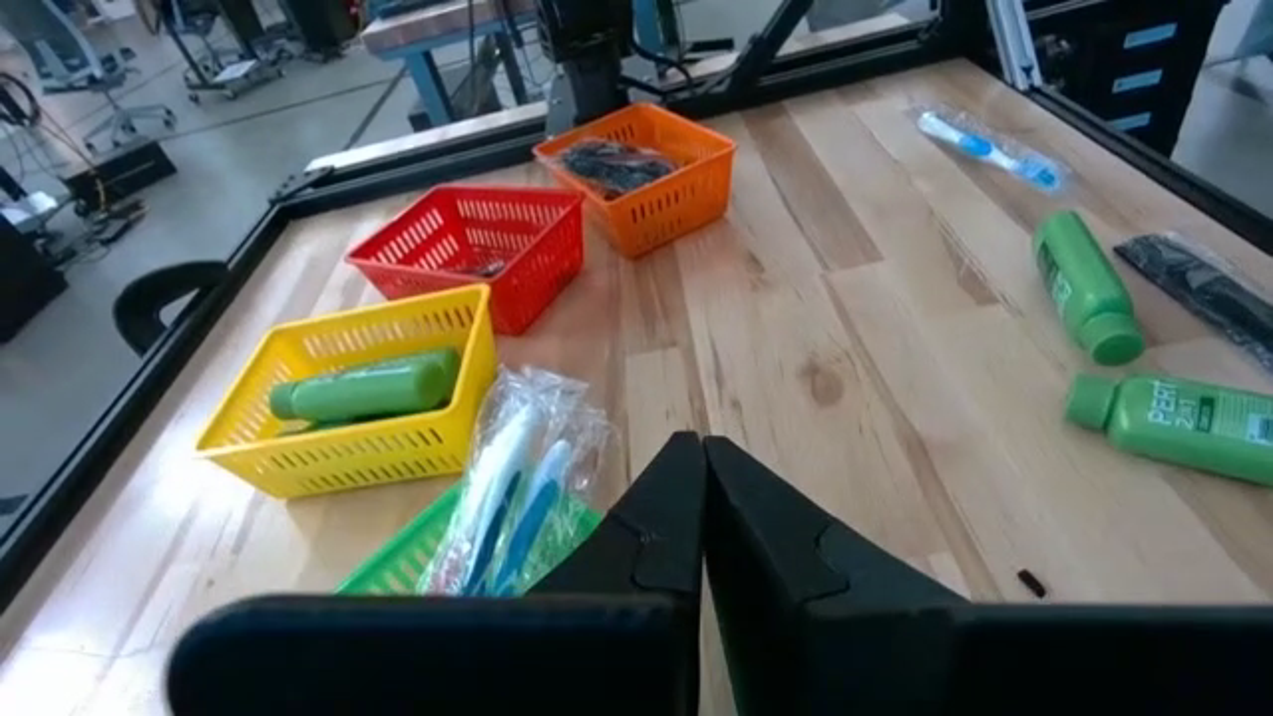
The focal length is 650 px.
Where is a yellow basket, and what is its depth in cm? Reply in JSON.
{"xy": [404, 448], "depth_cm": 33.8}
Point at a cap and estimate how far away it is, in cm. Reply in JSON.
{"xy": [1089, 400], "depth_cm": 28.2}
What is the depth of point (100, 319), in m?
2.601
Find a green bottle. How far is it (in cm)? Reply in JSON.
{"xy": [1190, 424], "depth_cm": 25.6}
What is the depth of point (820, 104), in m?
0.625
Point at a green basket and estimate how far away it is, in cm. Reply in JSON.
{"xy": [386, 575], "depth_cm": 26.1}
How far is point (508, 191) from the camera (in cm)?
49.6
